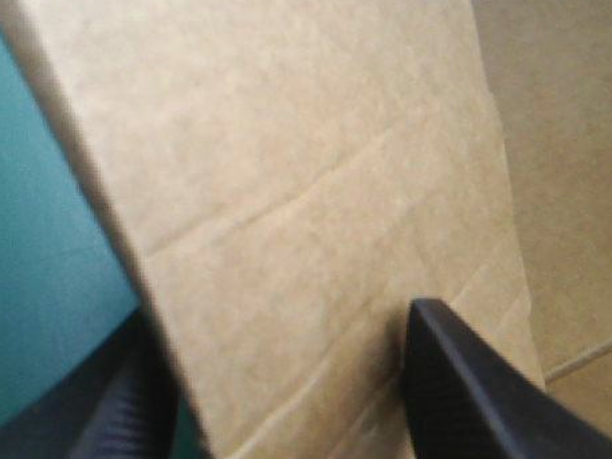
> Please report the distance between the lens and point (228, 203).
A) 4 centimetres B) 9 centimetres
B
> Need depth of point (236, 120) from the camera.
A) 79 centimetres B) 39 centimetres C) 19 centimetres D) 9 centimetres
D
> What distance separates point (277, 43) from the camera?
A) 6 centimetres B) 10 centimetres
B
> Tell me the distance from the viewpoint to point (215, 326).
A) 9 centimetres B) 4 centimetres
A
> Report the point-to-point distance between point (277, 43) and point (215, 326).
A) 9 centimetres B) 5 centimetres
B
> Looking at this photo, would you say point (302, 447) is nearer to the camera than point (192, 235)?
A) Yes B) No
B
